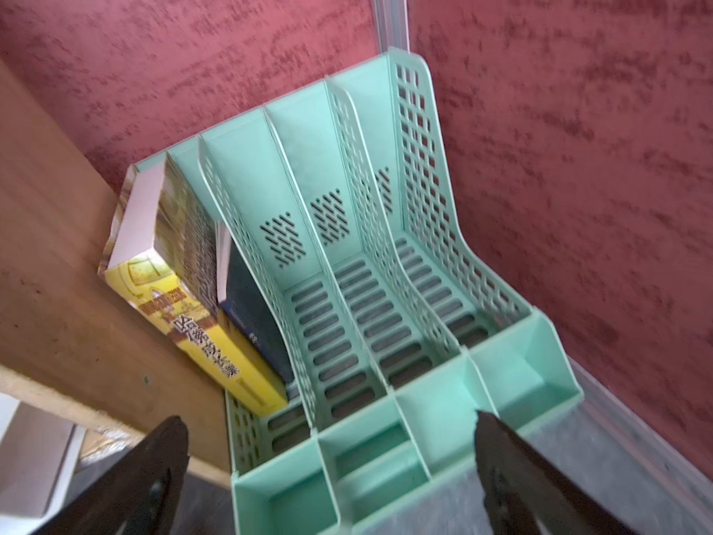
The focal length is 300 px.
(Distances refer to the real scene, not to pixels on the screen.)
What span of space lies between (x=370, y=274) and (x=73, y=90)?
0.43m

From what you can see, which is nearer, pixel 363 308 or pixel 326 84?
pixel 326 84

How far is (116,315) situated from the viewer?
0.20 meters

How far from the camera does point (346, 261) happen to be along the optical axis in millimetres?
522

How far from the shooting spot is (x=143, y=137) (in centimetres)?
33.9

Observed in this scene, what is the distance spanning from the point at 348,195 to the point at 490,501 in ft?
1.31

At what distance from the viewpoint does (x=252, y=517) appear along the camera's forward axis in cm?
26.3

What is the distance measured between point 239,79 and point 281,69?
0.183 ft

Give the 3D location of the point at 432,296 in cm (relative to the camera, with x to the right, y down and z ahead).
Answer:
(10.7, 3.9, 44.6)

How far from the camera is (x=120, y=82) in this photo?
0.993 ft

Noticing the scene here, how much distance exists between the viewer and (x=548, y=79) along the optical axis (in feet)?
0.88

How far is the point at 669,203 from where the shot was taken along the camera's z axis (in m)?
0.24

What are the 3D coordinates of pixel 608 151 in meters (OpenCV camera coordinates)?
(0.195, -0.085, 0.257)

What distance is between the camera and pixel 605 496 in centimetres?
28.7

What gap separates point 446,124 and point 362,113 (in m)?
0.11

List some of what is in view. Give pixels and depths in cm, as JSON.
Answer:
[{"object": "green file rack", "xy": [366, 278], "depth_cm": 49.1}]

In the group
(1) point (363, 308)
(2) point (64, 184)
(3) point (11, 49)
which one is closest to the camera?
(2) point (64, 184)

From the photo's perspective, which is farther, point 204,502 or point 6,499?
point 204,502
